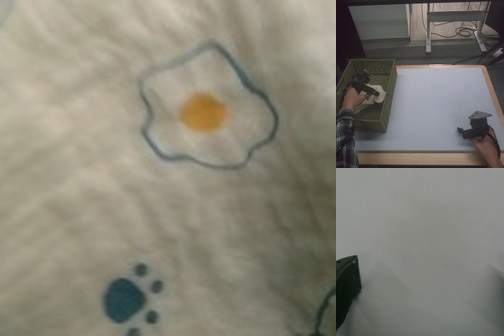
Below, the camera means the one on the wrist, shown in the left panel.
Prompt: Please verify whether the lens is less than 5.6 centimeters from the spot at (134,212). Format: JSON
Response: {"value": false}

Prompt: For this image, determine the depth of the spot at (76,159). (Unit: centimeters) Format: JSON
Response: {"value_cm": 13.0}

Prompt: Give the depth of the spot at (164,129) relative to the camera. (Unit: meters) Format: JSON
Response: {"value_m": 0.129}

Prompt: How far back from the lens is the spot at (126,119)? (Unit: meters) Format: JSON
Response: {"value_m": 0.130}

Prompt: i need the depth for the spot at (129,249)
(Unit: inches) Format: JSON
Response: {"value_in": 5.2}

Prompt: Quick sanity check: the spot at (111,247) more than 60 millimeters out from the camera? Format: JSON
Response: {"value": true}

